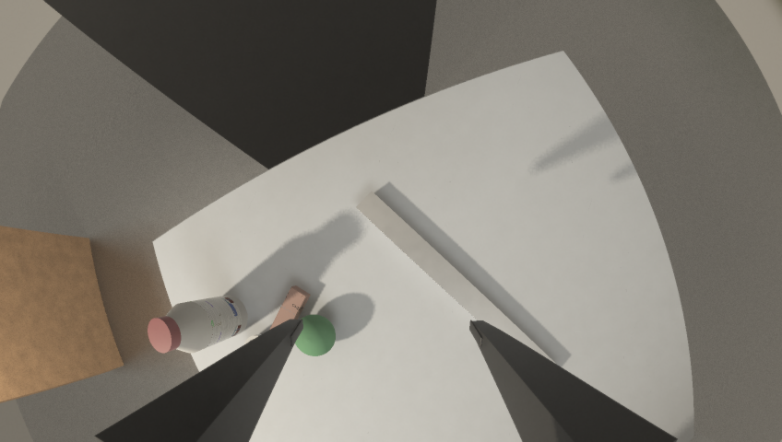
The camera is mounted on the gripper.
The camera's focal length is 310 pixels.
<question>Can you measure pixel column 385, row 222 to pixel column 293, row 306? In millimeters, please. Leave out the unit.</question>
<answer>128</answer>
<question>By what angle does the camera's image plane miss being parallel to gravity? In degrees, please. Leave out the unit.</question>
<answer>83</answer>
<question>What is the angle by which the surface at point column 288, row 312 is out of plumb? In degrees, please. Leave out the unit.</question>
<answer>90</answer>
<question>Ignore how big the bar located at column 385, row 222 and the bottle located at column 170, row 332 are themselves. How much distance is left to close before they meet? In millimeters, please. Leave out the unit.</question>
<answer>170</answer>
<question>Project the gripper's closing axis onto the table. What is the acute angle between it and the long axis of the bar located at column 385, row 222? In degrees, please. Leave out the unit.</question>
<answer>43</answer>
